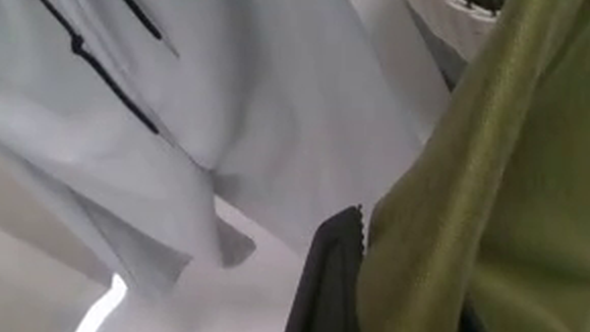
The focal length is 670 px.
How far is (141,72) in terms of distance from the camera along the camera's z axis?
1.578 feet

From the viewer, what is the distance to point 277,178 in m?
0.593

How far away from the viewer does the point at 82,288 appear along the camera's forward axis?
1353 mm

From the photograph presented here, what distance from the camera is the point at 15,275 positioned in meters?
1.226

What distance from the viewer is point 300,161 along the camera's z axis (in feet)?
1.857
